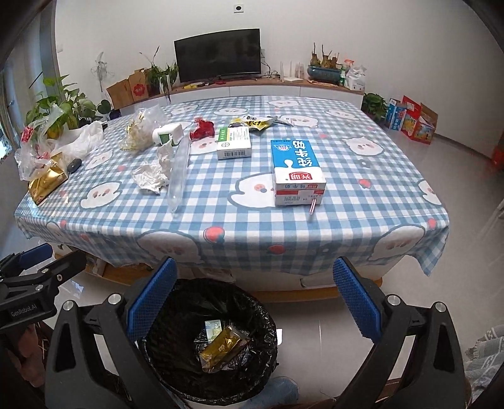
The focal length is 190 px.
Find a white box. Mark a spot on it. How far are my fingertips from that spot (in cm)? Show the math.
Where the fingertips would meet: pixel (258, 258), depth ~ 12.9 cm
White box: pixel (233, 141), depth ~ 34.3 cm
Ahead = object depth - fingertip depth = 34.3 - 12.9 = 21.4 cm
Right of the fingertips ~ -4.4 cm
Down from the fingertips ~ -15.3 cm
Total distance = sqrt(ahead**2 + right**2 + down**2) = sqrt(21.4**2 + (-4.4)**2 + (-15.3)**2) = 26.7 cm
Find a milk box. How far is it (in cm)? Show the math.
Pixel: (298, 176)
Edges: (271, 172), (321, 170)
Size in pixels = sqrt((321 - 271)**2 + (172 - 170)**2) = 50 px
Physical size ~ 6.6 cm
Depth = focal length * physical size / size in pixels = 190 * 6.6 / 50 = 25.1 cm
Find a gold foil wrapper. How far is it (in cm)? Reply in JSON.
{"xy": [228, 344], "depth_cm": 41.9}
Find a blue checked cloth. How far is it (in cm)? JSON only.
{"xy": [378, 212], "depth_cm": 24.5}
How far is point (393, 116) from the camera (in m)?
1.478
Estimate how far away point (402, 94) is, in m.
1.392
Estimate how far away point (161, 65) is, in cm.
131.1
